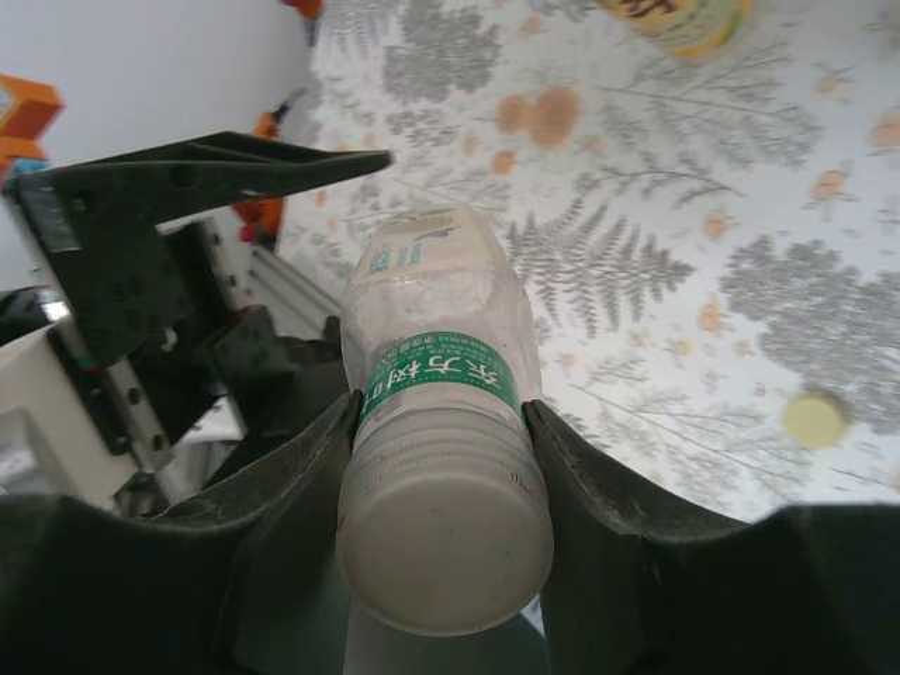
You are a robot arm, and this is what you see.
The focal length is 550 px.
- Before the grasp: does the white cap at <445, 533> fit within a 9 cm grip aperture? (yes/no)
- Yes
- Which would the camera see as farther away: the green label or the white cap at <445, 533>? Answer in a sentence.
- The green label is farther.
